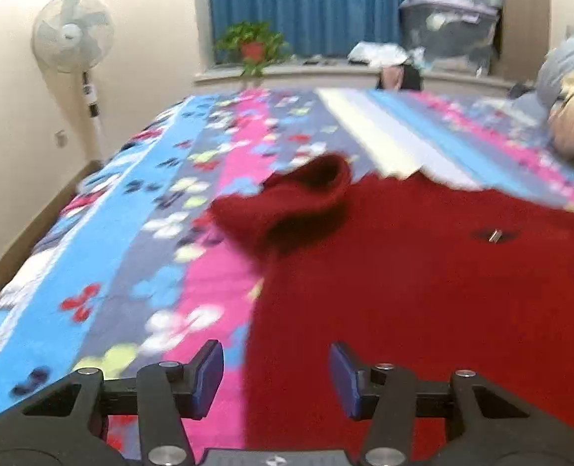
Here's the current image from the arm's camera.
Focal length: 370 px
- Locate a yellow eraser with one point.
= Not in this picture.
- Locate a patterned bedspread with one point.
= (129,234)
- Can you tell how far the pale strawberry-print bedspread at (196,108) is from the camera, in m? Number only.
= No pale strawberry-print bedspread in this image.
